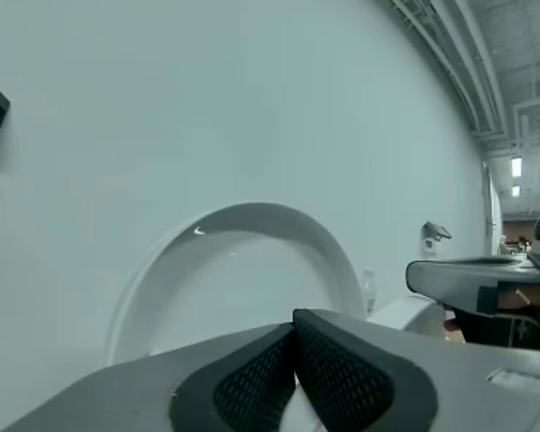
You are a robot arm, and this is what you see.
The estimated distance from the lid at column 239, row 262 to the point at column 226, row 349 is 174 mm.
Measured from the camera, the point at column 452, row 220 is 1416 mm away.
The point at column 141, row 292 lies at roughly 172 mm from the camera.
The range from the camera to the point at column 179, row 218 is 407 mm.
